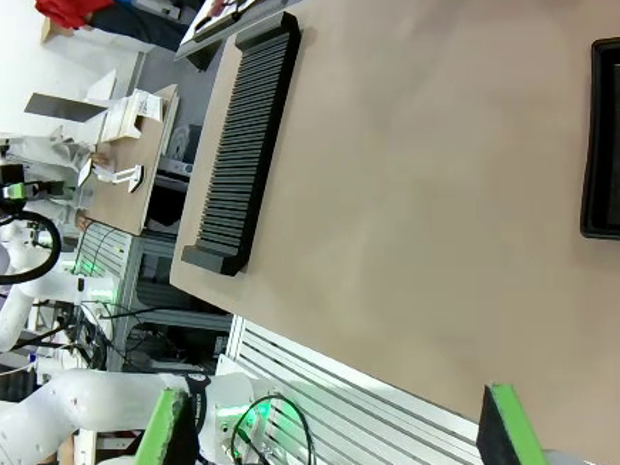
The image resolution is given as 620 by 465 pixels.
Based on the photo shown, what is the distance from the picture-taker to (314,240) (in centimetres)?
74.1

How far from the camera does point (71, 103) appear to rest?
77.43 inches

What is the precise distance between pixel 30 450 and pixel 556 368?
808mm

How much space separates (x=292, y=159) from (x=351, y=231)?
207mm

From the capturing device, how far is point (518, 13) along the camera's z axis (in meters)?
0.52

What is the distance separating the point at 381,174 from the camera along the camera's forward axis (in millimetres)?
657

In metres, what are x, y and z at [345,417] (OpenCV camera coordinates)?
(0.060, 0.311, 0.825)

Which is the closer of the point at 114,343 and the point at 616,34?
the point at 616,34

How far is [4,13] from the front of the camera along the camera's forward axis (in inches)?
153.08

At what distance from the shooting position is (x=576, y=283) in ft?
1.38

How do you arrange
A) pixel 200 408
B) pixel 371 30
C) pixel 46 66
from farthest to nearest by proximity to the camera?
pixel 46 66 > pixel 200 408 > pixel 371 30

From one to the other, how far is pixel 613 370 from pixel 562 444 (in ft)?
0.27

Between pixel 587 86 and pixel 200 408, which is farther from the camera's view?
pixel 200 408

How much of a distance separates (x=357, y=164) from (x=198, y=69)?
325.9cm

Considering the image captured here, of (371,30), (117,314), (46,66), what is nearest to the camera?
(371,30)

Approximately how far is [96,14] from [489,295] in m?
3.25

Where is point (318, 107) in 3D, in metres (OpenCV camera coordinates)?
(0.013, -0.199, 0.800)

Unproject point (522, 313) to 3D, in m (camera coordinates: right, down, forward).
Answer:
(0.204, 0.076, 0.460)

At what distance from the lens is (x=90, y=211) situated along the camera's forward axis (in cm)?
250.7

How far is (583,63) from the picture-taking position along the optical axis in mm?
449

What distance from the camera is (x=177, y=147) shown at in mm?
2295

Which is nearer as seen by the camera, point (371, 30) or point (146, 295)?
point (371, 30)

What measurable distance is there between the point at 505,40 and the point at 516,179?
0.560 ft
